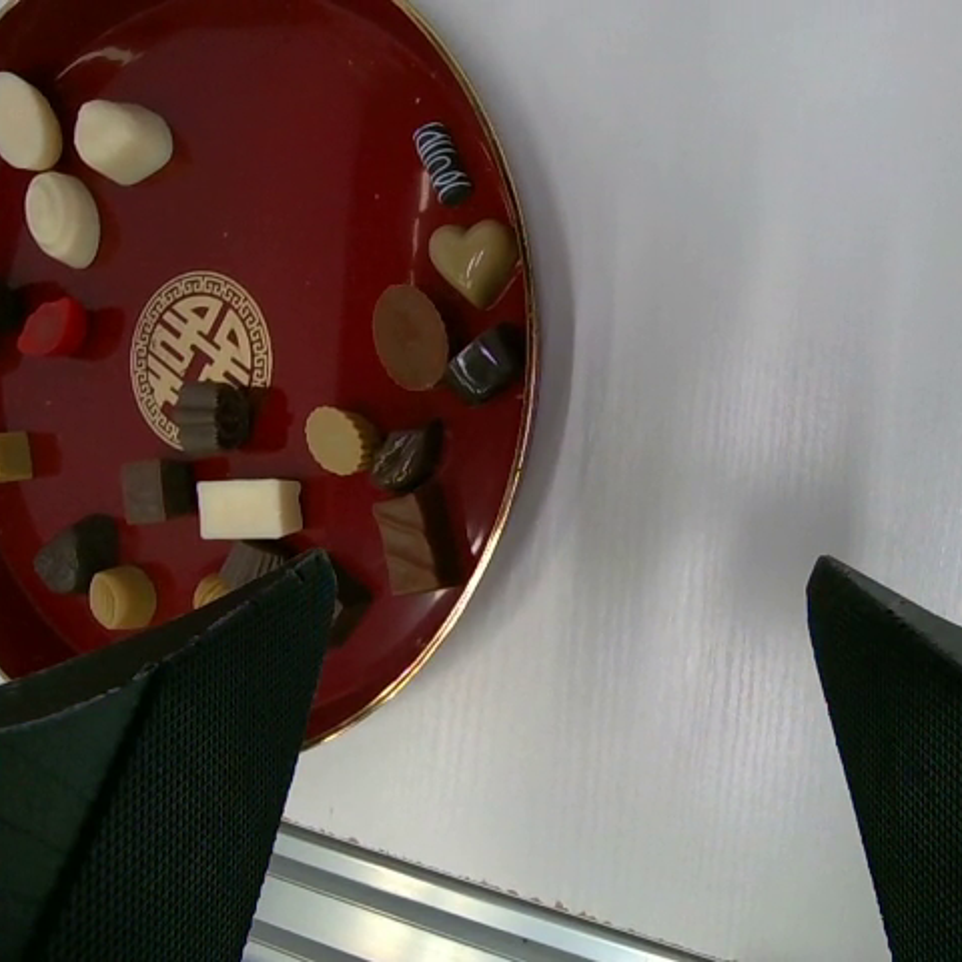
Which is nearer the left edge of the frame, the tan heart at (473, 259) or the chocolate at (79, 552)?
(A) the tan heart (B) the chocolate
Answer:
B
If the image were wrongly displayed as its mirror image, which way would one look from the chocolate at (79, 552) to find the tan heart at (473, 259), right or left?
(A) left (B) right
Answer:
A
